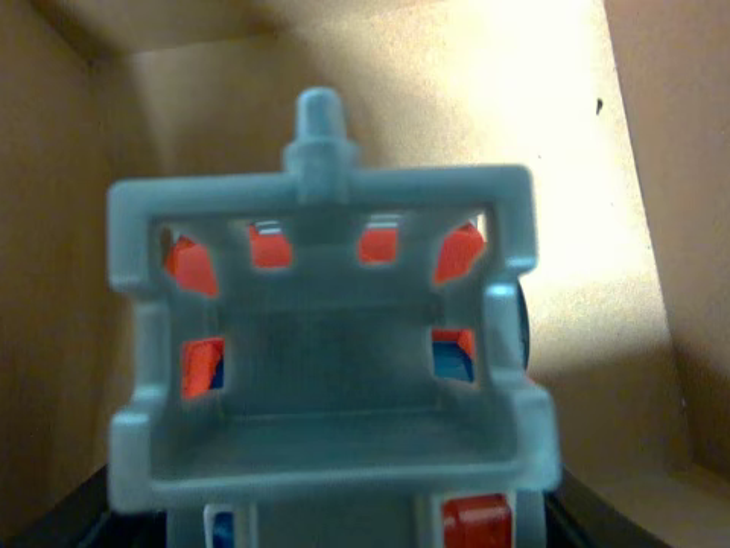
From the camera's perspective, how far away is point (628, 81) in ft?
0.575

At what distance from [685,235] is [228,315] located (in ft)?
0.503

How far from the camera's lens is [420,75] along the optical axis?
17.1 cm

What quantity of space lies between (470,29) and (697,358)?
0.440 ft

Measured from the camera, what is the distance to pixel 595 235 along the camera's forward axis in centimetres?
18.0

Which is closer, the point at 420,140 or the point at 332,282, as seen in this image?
the point at 332,282

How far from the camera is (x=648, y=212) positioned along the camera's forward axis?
0.179 meters

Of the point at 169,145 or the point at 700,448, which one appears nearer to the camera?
the point at 169,145

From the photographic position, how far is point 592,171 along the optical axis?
180 mm

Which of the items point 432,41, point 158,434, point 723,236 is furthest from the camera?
point 432,41

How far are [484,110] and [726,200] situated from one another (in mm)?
76

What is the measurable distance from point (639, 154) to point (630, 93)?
0.021 metres

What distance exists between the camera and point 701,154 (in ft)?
0.497

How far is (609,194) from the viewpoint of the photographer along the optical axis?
18.1 centimetres

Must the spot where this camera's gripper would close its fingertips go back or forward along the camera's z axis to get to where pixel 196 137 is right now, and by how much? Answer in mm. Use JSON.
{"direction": "forward", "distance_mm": 65}

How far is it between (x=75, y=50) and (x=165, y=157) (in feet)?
0.135

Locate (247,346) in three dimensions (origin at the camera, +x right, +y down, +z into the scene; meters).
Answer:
(-0.018, 0.011, 0.075)

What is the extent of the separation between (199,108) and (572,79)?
0.424 feet

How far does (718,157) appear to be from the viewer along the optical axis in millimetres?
146

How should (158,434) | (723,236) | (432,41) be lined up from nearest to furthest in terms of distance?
(158,434)
(723,236)
(432,41)

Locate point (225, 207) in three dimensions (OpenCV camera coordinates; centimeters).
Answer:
(-1.7, -0.8, 5.9)

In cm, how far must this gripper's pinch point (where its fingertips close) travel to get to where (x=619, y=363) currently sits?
13.2

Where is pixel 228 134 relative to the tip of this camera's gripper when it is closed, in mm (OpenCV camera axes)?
(-37, -80, 66)

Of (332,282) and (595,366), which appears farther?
(595,366)

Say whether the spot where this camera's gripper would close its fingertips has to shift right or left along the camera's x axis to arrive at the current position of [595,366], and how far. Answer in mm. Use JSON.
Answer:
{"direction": "right", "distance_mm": 90}

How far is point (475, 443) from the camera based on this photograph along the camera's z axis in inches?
2.50

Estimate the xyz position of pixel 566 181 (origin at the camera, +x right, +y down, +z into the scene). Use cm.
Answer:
(7.0, -3.2, 17.9)
